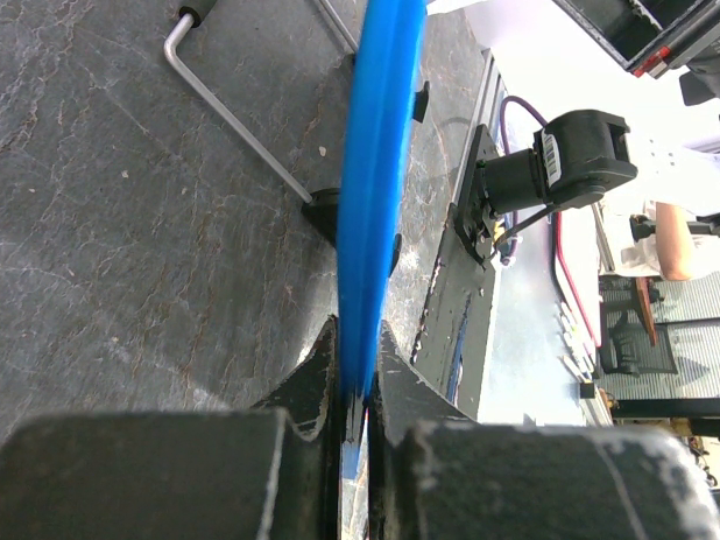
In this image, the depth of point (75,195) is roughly 16.1 centimeters.
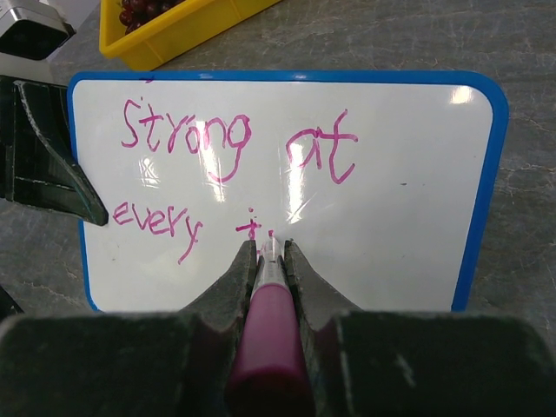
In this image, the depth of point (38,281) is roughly 40.0 centimeters.
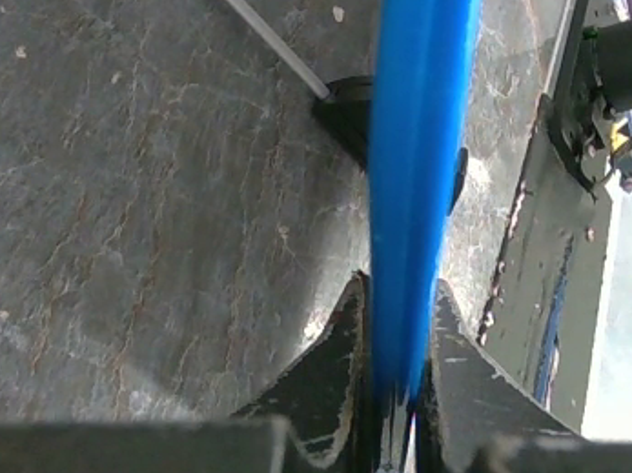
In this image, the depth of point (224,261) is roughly 22.3 centimeters.
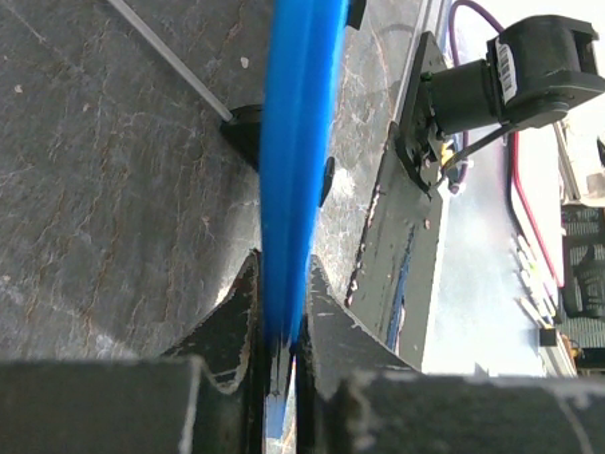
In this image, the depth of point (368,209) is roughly 39.2 centimeters.
